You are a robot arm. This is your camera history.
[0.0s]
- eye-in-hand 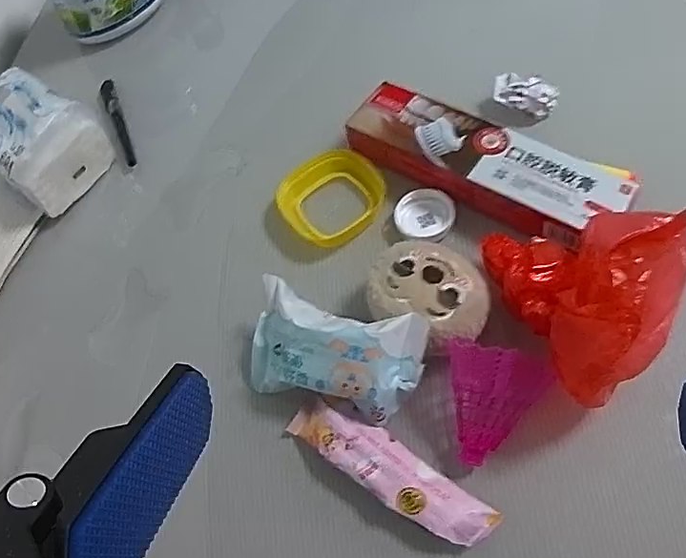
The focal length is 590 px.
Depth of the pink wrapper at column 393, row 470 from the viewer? approximately 31.1 cm
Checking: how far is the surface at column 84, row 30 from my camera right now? approximately 58.9 cm
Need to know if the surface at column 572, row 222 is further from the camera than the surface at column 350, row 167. no
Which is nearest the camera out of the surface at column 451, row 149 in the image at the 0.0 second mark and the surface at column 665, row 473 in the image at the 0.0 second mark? the surface at column 665, row 473 in the image at the 0.0 second mark
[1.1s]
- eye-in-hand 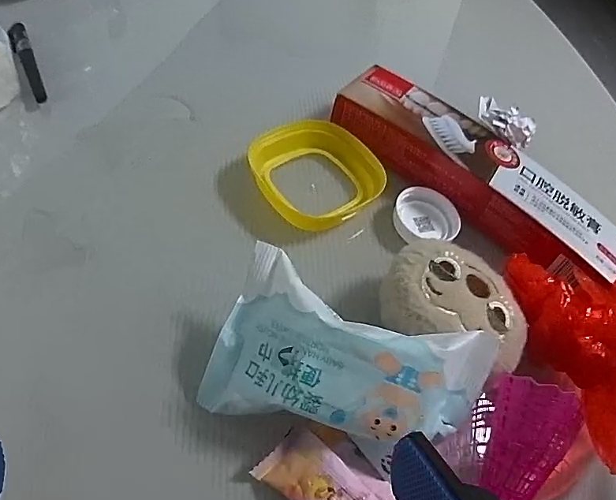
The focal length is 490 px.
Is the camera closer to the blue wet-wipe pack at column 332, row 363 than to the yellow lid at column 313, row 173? yes
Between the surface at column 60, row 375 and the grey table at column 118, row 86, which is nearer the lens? the surface at column 60, row 375
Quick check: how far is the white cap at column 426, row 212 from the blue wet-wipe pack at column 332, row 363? approximately 14.5 cm
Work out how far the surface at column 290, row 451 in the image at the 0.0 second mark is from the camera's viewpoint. approximately 35.2 cm
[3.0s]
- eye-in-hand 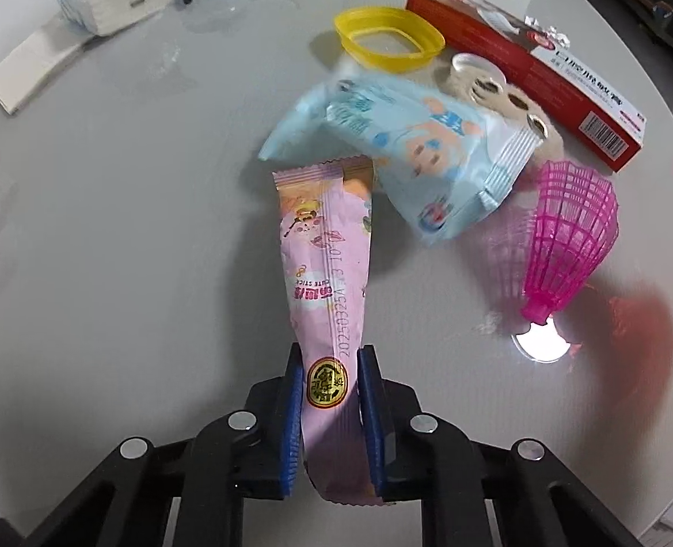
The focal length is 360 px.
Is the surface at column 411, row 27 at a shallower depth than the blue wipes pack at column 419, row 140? no
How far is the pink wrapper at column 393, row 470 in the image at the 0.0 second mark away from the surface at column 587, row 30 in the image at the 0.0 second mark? approximately 41.7 cm
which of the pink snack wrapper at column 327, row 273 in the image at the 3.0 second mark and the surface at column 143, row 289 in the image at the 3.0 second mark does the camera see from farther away the surface at column 143, row 289 in the image at the 3.0 second mark
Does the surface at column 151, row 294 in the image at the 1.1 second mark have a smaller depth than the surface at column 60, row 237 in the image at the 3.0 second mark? no
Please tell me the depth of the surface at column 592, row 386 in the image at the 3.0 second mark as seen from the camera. approximately 14.4 cm
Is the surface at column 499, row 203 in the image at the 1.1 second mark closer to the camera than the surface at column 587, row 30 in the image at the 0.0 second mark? yes
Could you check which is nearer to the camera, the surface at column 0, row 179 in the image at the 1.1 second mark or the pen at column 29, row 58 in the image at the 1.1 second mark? the surface at column 0, row 179 in the image at the 1.1 second mark
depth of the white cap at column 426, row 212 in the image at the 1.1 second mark approximately 28.7 cm
